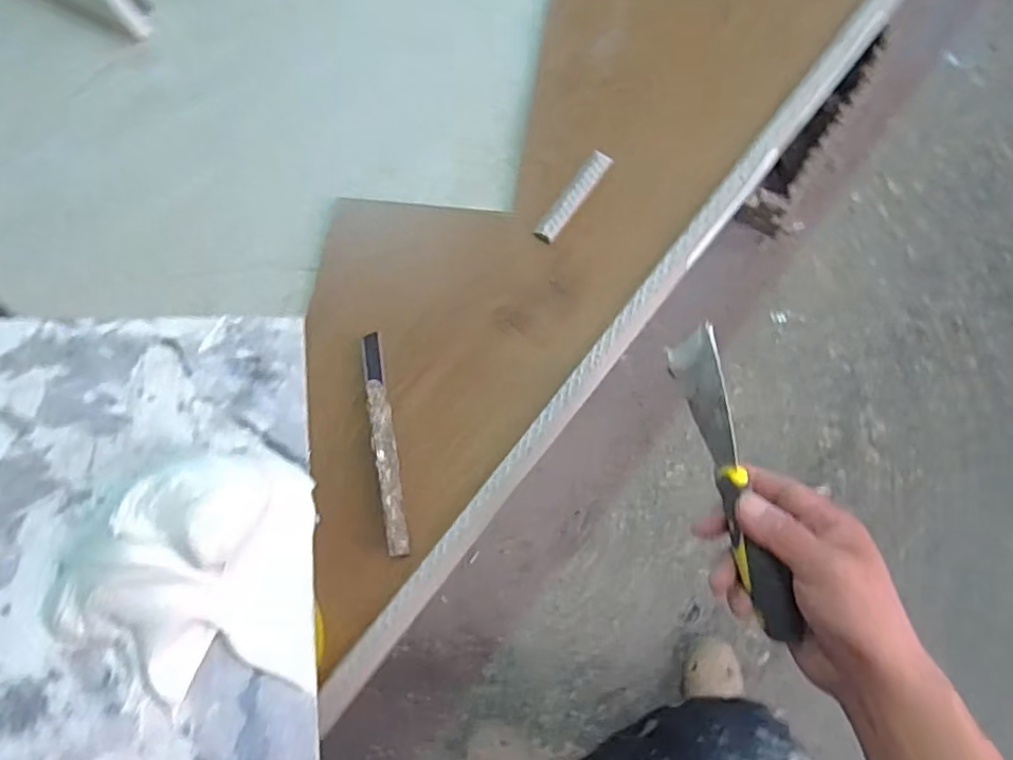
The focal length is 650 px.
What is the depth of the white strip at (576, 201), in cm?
57.0
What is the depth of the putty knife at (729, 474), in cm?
40.9
